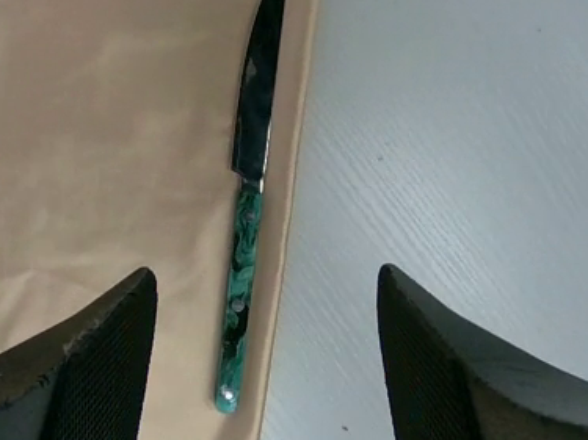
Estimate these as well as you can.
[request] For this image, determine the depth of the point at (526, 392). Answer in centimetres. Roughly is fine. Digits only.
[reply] 7
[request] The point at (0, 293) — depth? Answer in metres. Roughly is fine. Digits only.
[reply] 0.30
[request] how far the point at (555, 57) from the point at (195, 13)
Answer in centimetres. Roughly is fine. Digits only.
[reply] 19
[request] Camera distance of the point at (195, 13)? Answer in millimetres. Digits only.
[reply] 291
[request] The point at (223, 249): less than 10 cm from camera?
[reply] no
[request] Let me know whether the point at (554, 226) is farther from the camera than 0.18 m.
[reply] yes
